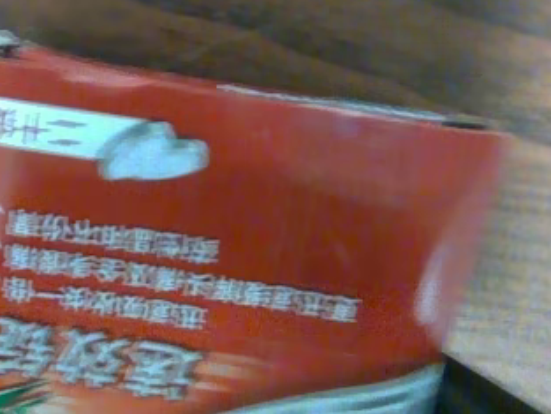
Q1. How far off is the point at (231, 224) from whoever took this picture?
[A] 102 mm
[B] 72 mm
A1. B

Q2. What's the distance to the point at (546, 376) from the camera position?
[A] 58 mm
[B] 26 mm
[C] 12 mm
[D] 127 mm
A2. D

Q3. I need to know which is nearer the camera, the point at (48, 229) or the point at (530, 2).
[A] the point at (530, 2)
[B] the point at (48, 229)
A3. B

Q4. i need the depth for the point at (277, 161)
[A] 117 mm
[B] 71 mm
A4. B

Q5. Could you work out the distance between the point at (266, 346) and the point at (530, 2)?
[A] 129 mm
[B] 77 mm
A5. B

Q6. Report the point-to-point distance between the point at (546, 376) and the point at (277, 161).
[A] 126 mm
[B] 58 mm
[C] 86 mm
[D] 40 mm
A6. C

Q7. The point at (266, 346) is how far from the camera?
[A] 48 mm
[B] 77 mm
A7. B

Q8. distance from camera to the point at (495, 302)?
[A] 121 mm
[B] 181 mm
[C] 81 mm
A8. A

